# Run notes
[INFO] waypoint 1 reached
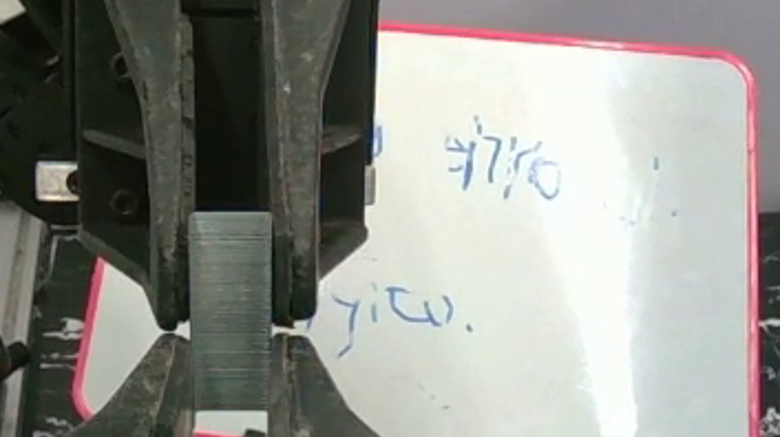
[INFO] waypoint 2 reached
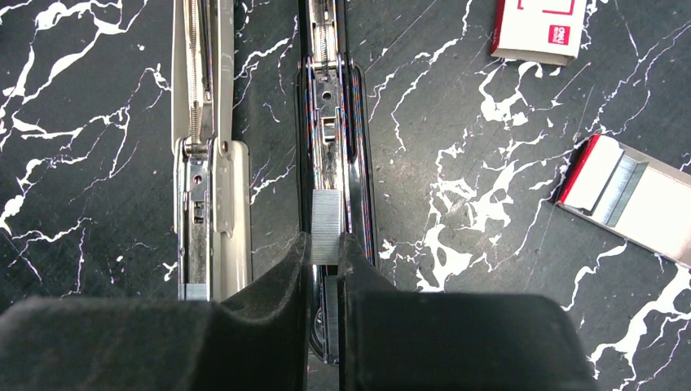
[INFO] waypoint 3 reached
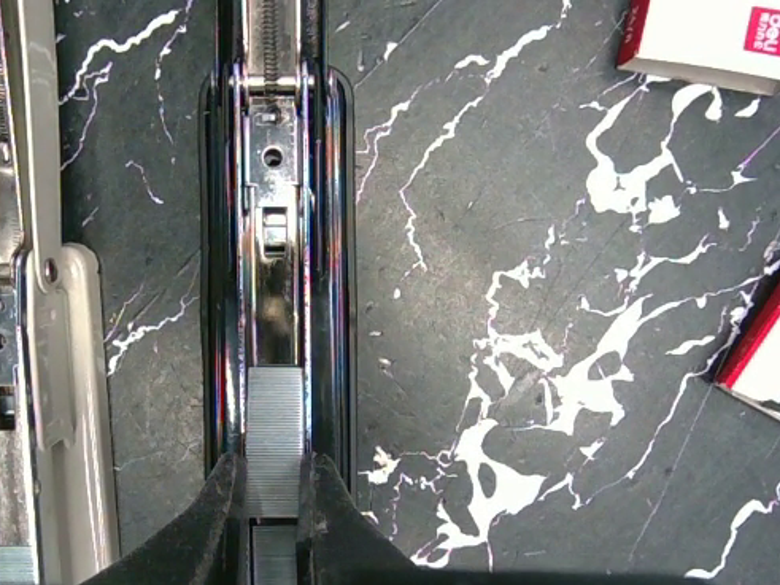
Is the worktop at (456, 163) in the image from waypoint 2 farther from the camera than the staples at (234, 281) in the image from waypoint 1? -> yep
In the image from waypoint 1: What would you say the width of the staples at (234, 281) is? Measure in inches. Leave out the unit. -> 0.5
